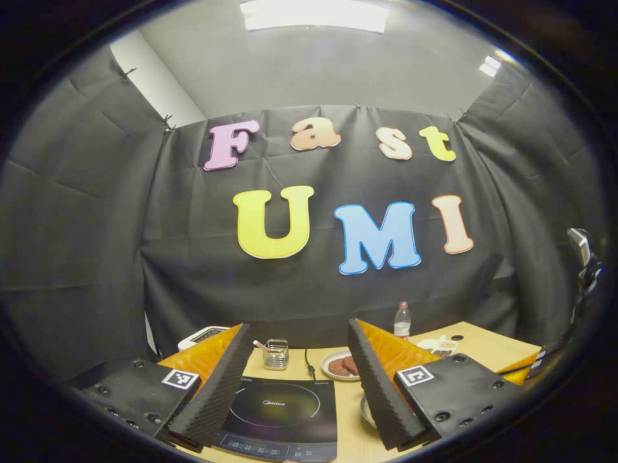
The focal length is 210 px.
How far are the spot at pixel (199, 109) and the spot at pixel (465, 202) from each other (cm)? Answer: 302.8cm.
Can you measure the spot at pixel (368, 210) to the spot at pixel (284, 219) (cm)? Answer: 36.7cm.
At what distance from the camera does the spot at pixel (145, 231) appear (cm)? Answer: 79.5cm.
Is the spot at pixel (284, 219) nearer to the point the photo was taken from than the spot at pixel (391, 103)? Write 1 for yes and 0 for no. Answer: 1
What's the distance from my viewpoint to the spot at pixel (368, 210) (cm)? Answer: 86.5cm.
